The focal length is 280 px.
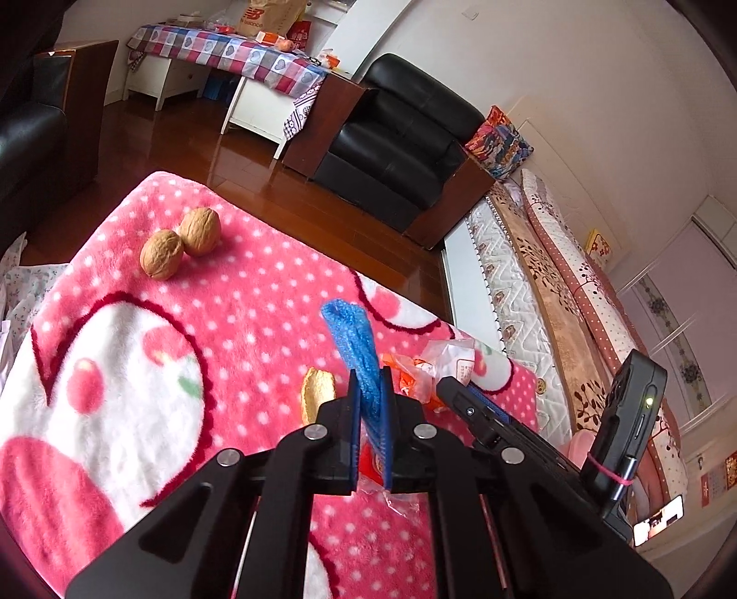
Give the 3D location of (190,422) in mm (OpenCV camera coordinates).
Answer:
(-105, 70, 131)

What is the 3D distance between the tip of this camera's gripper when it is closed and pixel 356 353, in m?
0.024

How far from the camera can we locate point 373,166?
1.184 m

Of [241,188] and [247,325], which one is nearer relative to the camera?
[247,325]

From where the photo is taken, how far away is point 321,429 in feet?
0.256

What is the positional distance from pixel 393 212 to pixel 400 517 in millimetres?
1340

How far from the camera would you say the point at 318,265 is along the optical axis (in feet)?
0.809

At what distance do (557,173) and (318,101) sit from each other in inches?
64.91

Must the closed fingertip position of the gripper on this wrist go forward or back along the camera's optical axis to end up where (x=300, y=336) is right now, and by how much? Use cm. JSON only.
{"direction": "forward", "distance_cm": 7.9}

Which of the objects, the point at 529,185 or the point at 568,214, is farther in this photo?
the point at 568,214

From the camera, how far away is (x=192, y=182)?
207 millimetres

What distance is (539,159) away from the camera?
4.917ft

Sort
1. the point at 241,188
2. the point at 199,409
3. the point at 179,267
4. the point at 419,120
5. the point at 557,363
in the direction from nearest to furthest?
the point at 199,409, the point at 179,267, the point at 557,363, the point at 241,188, the point at 419,120

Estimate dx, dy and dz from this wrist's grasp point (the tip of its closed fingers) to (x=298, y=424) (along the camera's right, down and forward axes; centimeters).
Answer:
(-4.7, 4.4, 4.0)

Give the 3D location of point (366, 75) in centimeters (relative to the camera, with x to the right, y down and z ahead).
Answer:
(-1.7, -136.4, 129.1)

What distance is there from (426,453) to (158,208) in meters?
0.253

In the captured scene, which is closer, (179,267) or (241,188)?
(179,267)

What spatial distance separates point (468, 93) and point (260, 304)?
6.382ft

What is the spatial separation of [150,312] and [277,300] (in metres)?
0.100

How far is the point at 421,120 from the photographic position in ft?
4.549

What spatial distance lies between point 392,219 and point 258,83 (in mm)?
990

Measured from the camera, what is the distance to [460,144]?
1421 millimetres

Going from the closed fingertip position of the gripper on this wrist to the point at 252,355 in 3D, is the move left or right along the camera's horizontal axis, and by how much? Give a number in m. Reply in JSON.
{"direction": "left", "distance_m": 0.080}

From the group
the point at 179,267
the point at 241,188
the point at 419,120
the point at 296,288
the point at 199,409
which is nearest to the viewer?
the point at 199,409

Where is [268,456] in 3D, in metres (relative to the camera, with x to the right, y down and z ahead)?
(-0.029, 0.044, 0.070)

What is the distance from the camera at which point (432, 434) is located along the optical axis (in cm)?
7.6

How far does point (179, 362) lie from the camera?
0.147m
